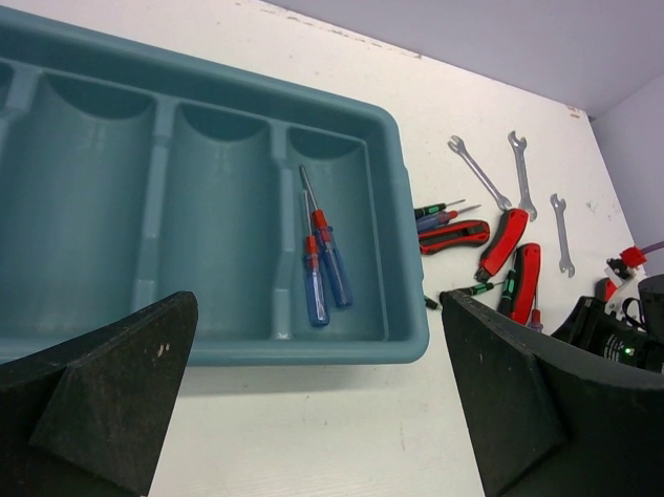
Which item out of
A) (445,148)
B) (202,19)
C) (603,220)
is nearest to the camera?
(202,19)

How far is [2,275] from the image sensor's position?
0.32 metres

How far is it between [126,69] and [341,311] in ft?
1.06

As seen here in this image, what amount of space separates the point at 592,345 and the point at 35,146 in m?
0.60

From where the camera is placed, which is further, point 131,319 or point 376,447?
point 376,447

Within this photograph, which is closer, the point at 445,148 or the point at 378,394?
the point at 378,394

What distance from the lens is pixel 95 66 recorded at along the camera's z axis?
1.260 ft

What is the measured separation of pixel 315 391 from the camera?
419 mm

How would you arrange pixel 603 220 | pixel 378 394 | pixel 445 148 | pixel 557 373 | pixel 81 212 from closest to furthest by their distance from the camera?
pixel 557 373 → pixel 81 212 → pixel 378 394 → pixel 445 148 → pixel 603 220

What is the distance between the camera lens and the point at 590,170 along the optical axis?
0.80 m

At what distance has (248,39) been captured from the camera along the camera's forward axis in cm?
56.9

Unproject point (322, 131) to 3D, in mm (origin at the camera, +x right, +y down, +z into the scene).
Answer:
(-11, -138, 484)

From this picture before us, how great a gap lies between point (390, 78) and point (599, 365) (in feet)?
2.15

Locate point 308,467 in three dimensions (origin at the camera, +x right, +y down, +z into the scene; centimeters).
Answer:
(-2.2, 21.1, 38.9)

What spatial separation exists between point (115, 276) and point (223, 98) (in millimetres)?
210

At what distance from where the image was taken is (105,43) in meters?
0.37

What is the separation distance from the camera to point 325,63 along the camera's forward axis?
0.61m

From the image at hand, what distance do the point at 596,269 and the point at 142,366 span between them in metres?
0.76

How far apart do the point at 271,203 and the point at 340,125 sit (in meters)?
0.14

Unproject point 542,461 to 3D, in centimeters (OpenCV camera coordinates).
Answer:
(4.1, 4.2, 7.8)

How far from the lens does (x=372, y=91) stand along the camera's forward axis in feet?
2.07

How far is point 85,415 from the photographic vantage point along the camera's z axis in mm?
84

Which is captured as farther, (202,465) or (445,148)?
(445,148)
